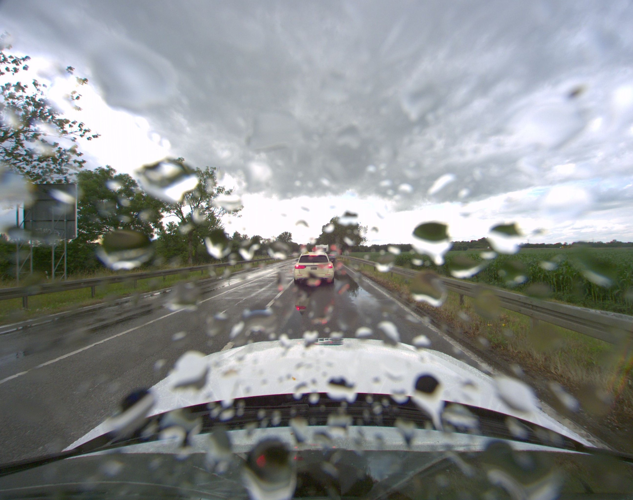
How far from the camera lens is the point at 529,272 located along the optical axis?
40.2 ft

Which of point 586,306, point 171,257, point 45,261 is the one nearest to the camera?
point 586,306

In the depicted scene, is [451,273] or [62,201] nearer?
[62,201]

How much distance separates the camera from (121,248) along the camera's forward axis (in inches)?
1177

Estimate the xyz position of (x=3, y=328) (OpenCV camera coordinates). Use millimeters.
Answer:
(-7255, 1813, 5411)

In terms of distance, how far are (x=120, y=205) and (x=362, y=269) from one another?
2825 cm

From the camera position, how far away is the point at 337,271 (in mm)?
9994

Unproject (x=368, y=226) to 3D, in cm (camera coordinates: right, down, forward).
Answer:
(1205, -561, 6047)

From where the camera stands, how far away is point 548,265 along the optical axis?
11.7 m

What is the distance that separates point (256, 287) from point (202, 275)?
25.6 ft

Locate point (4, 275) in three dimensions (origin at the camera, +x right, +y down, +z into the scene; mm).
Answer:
(-27412, 2324, 20507)

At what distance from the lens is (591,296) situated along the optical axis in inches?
447

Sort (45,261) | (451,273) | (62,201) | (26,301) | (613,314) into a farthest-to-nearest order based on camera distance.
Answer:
(45,261) > (451,273) > (62,201) > (26,301) > (613,314)

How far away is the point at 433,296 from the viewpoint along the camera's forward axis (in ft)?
21.8

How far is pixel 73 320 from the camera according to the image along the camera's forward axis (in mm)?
7995

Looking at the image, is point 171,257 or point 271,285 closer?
point 271,285

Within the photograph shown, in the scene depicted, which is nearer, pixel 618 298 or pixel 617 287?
pixel 617 287

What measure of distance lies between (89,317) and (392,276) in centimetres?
1218

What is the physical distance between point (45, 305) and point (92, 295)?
4.23 ft

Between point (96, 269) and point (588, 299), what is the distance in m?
39.8

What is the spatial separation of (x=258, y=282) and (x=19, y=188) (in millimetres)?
12430

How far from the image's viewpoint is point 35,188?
1082cm

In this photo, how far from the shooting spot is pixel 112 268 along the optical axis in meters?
28.0
